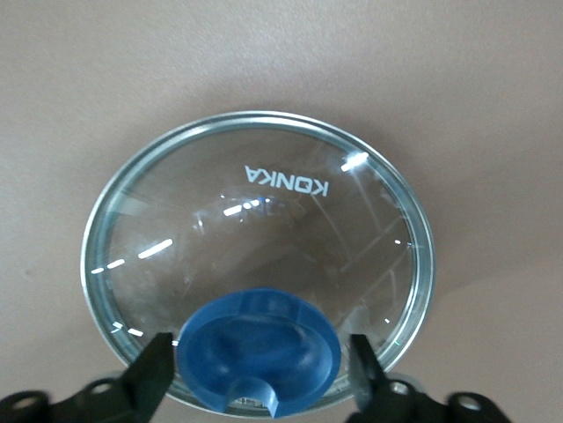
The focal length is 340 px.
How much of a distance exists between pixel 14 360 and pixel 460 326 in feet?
0.813

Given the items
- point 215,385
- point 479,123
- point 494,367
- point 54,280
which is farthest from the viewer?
point 494,367

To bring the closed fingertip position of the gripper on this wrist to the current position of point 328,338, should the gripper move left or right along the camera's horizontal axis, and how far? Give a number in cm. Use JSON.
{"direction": "right", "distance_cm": 2.6}

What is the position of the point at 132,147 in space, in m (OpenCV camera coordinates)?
(-0.067, -0.030, 0.150)

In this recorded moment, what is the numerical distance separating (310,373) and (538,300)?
0.140 metres

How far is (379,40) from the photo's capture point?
0.139 m

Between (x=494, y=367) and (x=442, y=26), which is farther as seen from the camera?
(x=494, y=367)

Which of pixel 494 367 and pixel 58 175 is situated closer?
pixel 58 175

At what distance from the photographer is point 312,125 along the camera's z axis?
0.149m

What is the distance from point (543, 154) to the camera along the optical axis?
0.156 metres

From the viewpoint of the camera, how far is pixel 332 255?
17.0cm

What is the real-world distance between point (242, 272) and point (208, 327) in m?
0.055

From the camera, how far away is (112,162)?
15.2 cm

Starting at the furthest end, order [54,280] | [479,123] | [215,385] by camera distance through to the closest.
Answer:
[54,280] > [479,123] > [215,385]

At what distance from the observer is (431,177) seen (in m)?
0.158

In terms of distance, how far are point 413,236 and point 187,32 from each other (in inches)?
5.34

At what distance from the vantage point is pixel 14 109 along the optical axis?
0.144 metres

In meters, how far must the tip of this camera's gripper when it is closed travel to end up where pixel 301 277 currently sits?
0.037

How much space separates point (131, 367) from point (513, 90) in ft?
0.624

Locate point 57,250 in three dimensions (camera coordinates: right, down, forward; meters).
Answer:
(-0.111, 0.017, 0.166)

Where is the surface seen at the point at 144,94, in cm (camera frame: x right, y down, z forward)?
(-5.9, -5.1, 14.3)

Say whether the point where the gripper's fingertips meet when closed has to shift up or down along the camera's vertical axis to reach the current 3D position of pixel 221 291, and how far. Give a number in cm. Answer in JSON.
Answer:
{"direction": "up", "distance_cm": 2.3}

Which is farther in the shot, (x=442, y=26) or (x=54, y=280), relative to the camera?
(x=54, y=280)

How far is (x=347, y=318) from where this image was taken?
7.20 inches

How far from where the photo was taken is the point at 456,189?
0.161 meters

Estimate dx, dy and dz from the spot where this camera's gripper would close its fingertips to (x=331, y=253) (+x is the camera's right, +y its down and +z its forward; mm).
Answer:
(34, -43, 5)

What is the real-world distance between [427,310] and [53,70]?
20.5cm
